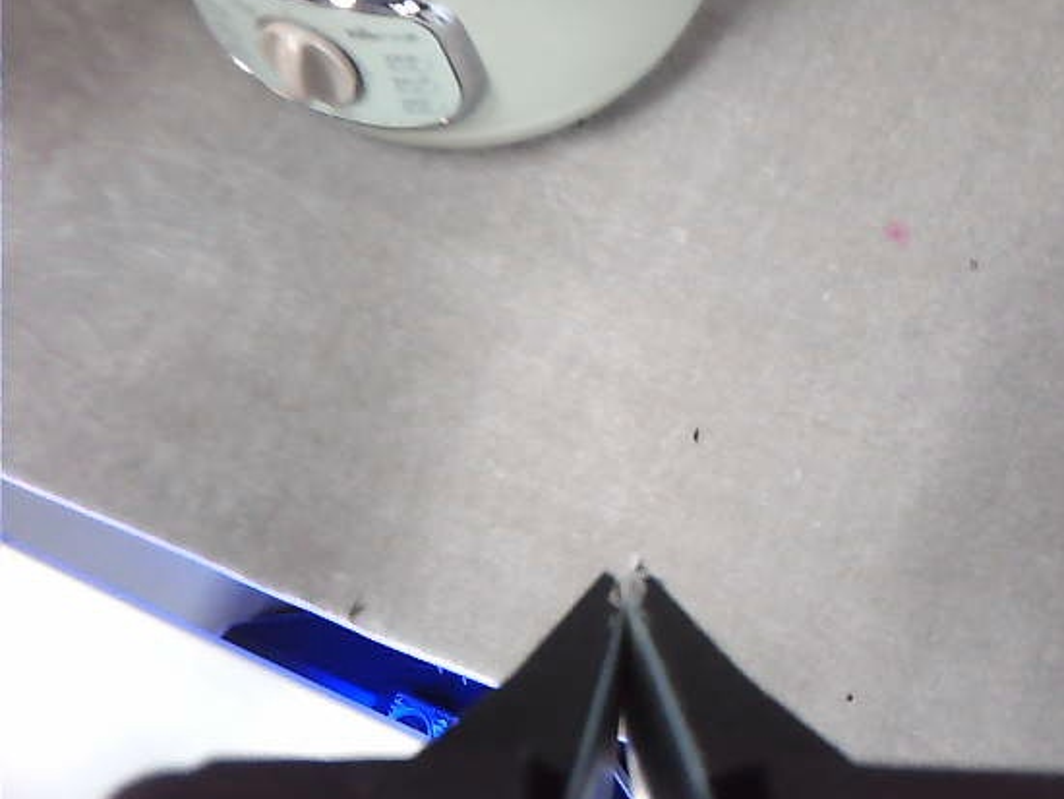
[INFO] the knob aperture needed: 0.038 m.
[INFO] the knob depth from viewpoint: 0.331 m.
